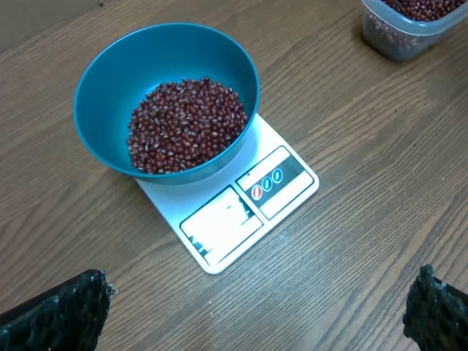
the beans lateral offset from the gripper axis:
Left: 7.7 centimetres
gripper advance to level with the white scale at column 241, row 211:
20.7 centimetres
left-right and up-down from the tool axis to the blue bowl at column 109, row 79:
Left: 15.3 centimetres, up: 2.0 centimetres
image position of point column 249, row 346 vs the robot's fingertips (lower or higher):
Lower
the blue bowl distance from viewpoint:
31.5 centimetres
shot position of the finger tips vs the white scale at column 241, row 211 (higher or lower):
Lower
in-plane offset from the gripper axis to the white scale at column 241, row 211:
Left: 2.2 centimetres, down: 10.4 centimetres
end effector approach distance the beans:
24.2 centimetres
